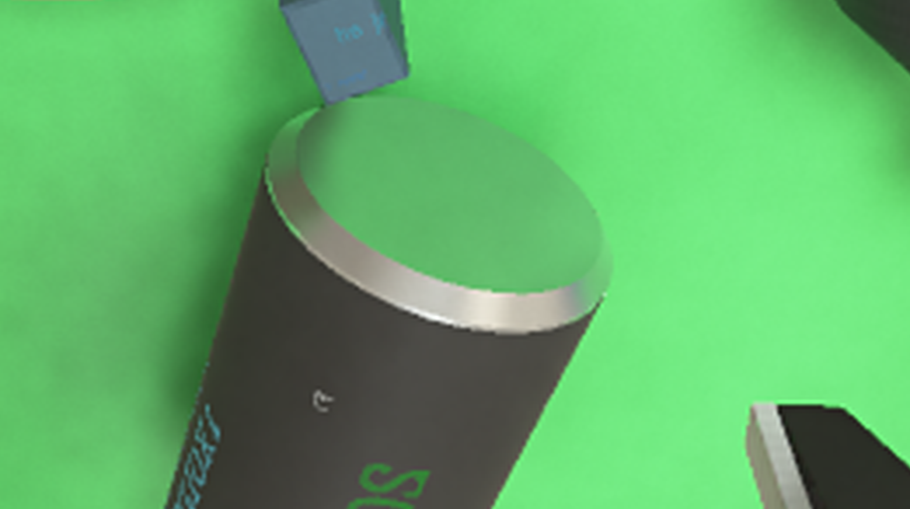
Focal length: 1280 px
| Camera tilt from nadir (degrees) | 38° |
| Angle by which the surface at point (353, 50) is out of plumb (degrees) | 90° |
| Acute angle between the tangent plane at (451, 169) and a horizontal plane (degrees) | 90° |
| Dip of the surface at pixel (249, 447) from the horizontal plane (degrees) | 49° |
